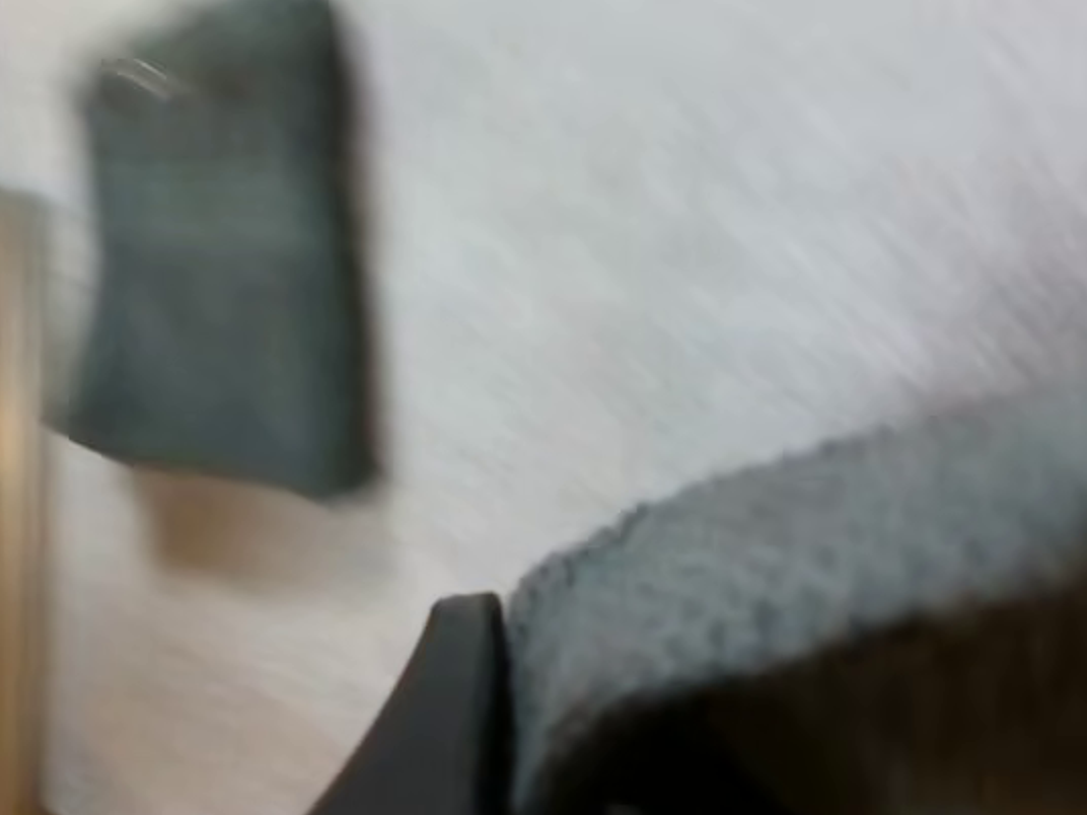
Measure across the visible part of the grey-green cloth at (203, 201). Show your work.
Physical span ~ 13.9 cm
Edge pixels: (193, 15), (220, 473)
Span in the image = sqrt((220 - 193)**2 + (473 - 15)**2) = 459 px
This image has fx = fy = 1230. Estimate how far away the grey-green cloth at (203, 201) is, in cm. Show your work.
Distance = focal length * physical span / span in the image = 1230 * 13.9 / 459 = 37.2 cm
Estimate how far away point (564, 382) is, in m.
0.32
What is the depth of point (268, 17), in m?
0.35
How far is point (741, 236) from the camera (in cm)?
27.8
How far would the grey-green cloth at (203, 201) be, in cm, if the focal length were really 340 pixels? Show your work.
Distance = focal length * physical span / span in the image = 340 * 13.9 / 459 = 10.3 cm
